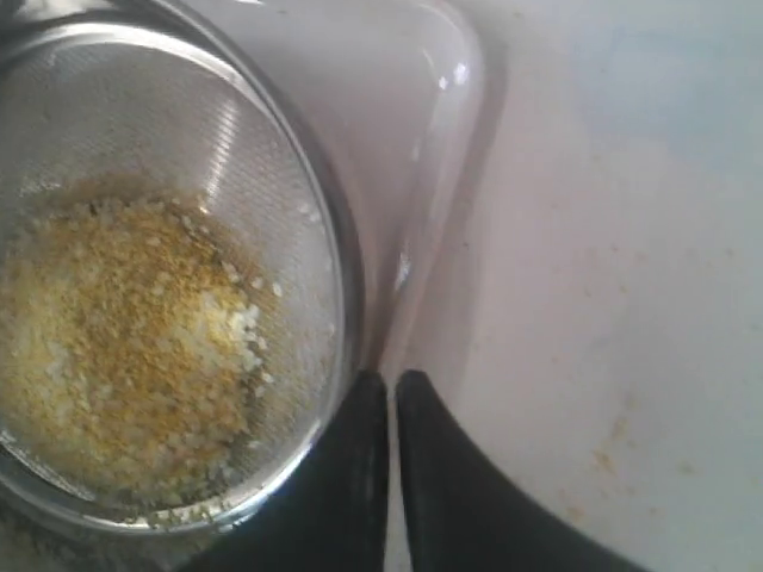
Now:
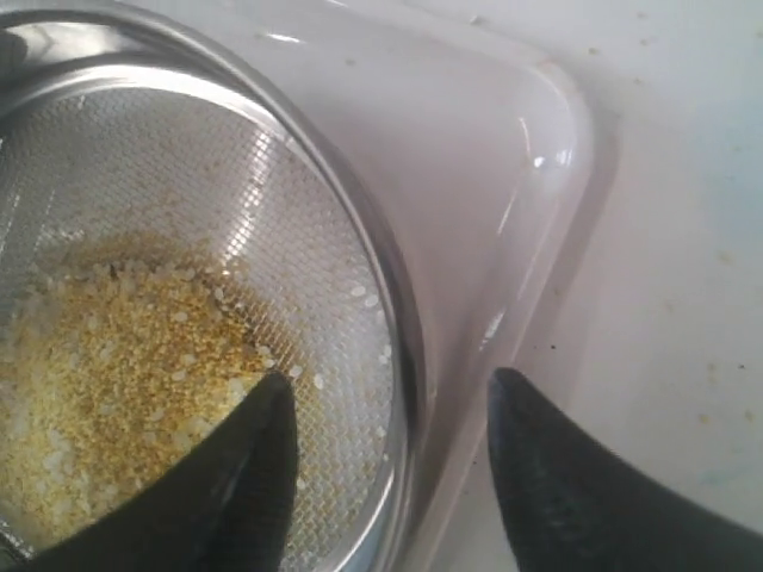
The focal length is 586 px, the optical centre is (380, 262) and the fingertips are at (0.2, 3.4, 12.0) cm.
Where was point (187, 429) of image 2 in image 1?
[168, 335]
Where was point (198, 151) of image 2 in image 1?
[160, 98]
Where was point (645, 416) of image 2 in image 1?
[539, 297]
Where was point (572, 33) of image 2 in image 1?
out of view
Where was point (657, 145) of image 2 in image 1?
[536, 66]
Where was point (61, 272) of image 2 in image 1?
[46, 213]
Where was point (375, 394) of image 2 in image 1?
[325, 297]
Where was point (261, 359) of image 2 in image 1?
[228, 275]
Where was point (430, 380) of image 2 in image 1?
[369, 285]
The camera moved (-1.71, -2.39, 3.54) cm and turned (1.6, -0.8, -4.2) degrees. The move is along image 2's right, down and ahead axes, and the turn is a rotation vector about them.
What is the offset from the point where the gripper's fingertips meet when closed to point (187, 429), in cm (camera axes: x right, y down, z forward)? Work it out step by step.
Same point in image 1: (168, 335)
Lens distortion: small
With the camera's turn undone = (168, 335) rotated by (-1.6, 0.8, 4.2) degrees = (171, 336)
Parallax in y = 336 − 429 = -93 px
Pixels from centre = 336 − 262 = 74 px
Depth = (focal length × move down − pixels from centre × move ahead) / parallax = (586 × (-2.39) − 74 × 3.54) / (-93) = (-1400.54 − 261.96) / (-93) = -1662.5 / (-93) = 17.9 cm
Right of the camera = (x − centre x) × depth / focal length = (187 − 380) × 17.9 / 586 = -5.9 cm
Down from the camera = (y − centre y) × depth / focal length = (429 − 262) × 17.9 / 586 = 5.1 cm
From the fingertips = (right, down, depth) − fingertips = (-5.9, 5.1, 17.9) − (0.2, 3.4, 12.0) = (-6.1, 1.7, 5.9) cm
Between the fingers? no
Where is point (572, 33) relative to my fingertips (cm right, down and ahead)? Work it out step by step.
Same point in image 1: out of view, so can't triangulate
Depth by eye ≈ 17.2 cm
Right of the camera = (x − centre x) × depth / focal length = (572 − 380) × 17.2 / 586 = 5.6 cm
Down from the camera = (y − centre y) × depth / focal length = (33 − 262) × 17.2 / 586 = -6.7 cm
From the fingertips = (right, down, depth) − fingertips = (5.6, -6.7, 17.2) − (0.2, 3.4, 12.0) = (5.4, -10.1, 5.2) cm
Between the fingers? no
